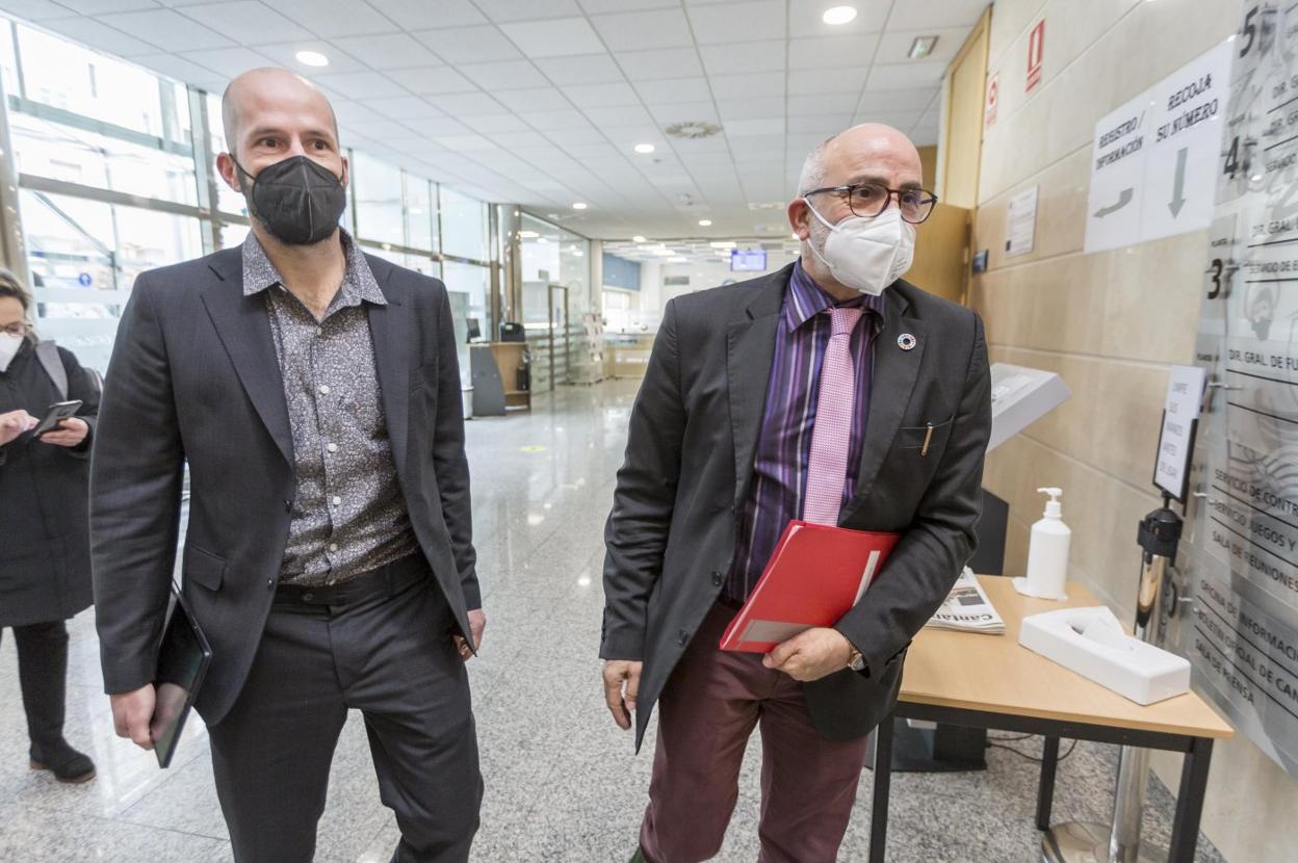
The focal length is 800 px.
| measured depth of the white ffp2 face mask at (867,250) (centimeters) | 93 |
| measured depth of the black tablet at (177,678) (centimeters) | 93 |
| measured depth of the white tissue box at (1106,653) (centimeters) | 111 |
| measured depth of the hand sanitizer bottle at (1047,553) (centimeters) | 139 |
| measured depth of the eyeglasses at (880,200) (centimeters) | 95 |
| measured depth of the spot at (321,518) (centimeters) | 97 |
